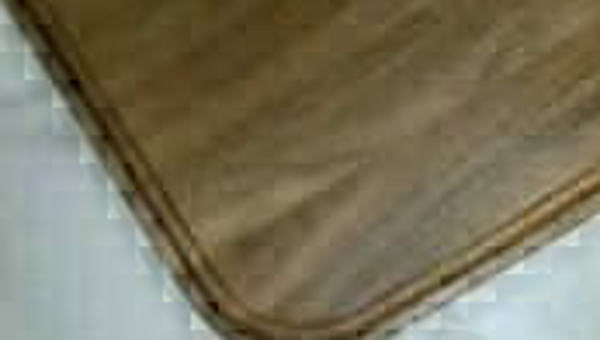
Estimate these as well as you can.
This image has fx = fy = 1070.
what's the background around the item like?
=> A plain, pale grey surface
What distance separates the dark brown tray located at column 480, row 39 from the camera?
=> 425 mm
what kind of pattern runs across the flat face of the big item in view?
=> It has a streaky wood grain pattern with lighter and darker bands.
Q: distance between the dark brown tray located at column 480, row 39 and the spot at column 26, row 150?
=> 194 mm
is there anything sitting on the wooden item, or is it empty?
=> The visible part of it is empty.
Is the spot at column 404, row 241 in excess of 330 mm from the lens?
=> yes
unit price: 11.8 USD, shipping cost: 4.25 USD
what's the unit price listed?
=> The unit price is 11.8 USD.
